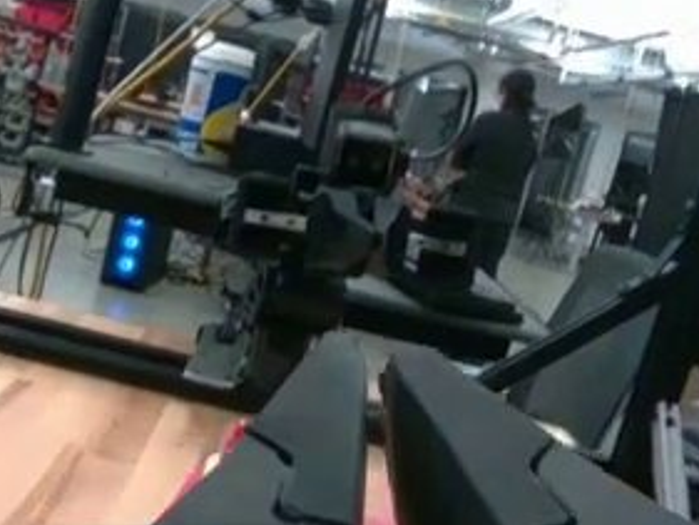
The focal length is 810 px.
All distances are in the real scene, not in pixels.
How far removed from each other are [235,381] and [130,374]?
87mm

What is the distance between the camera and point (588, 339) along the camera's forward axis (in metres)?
0.804

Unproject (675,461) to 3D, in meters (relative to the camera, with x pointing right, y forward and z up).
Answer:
(0.284, 0.725, -0.174)

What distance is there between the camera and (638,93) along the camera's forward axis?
4.255 m

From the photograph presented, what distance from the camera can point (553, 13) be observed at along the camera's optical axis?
4447 mm

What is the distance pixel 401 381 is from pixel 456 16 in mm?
4634

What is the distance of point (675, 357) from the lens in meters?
0.784

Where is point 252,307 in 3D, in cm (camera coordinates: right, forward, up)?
(-9.2, 75.8, -4.1)

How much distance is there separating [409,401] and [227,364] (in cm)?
61.2

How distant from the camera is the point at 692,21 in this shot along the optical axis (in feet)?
13.757

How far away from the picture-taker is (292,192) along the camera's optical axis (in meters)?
0.709

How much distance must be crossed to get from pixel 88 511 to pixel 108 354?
0.204 m

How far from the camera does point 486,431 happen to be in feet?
0.254

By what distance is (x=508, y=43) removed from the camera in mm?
4506

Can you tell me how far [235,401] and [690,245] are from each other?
436mm

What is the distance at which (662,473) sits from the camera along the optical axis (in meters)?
0.720

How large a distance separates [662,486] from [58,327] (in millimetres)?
528

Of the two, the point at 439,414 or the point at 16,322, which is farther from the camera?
the point at 16,322

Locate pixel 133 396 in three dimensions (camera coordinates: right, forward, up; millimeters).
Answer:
(-161, 592, -99)
